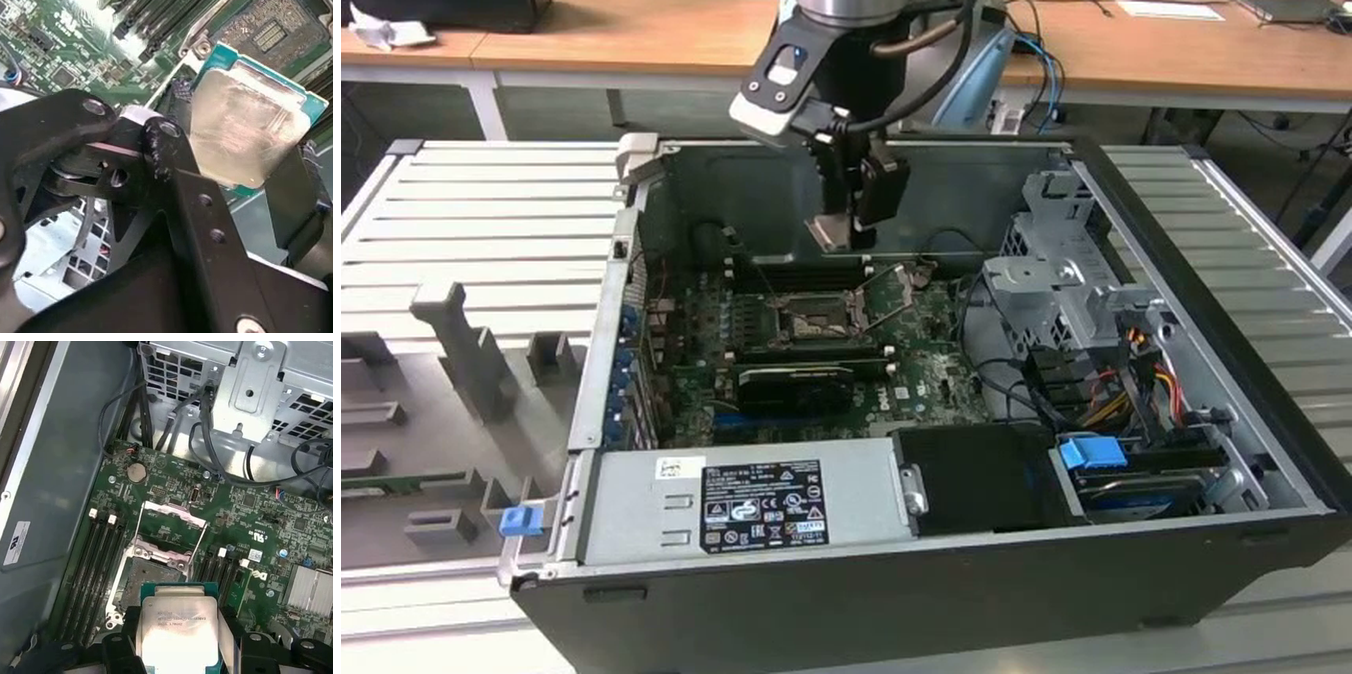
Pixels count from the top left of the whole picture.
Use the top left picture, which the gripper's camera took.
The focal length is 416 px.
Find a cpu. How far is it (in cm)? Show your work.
Location: (242, 125)
Edge pixels: (191, 95), (289, 150)
Size in the image = √((289 - 191)² + (150 - 95)²) = 112 px
Actual size ≈ 4.1 cm
Depth = focal length · actual size / size in the image = 416 · 4.1 / 112 = 15.2 cm
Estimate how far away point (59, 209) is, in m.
0.099
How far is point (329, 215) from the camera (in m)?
0.121
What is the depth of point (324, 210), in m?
0.125
